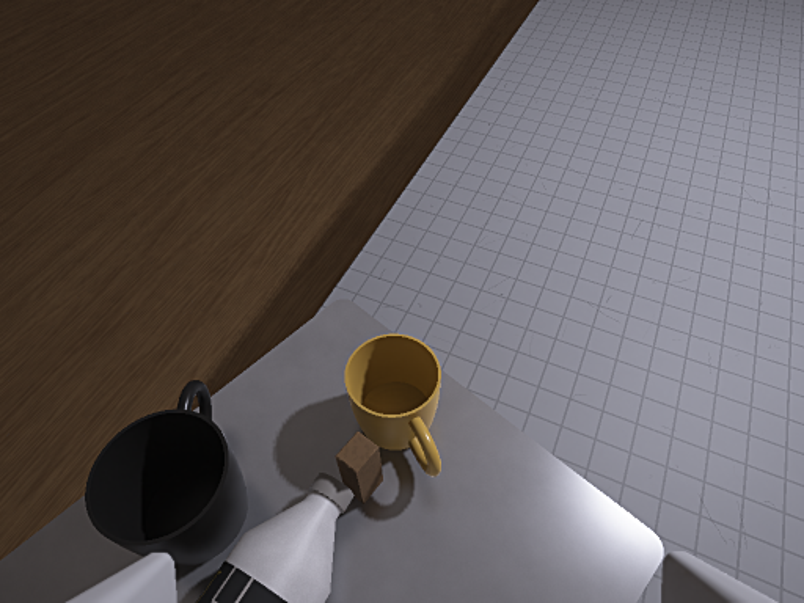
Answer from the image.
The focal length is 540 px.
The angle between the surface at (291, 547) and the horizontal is 31°.
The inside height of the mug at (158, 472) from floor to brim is 3.0 inches.
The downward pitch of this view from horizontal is 51°.
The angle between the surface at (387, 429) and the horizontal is 87°.
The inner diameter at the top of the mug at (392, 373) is 2.7 inches.
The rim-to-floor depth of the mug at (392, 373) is 2.5 inches.
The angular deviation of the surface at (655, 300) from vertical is 90°.
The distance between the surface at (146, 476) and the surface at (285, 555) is 5.7 inches.
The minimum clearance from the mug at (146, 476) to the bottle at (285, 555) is 0.6 inches.
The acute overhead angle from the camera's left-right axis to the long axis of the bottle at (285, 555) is 61°.
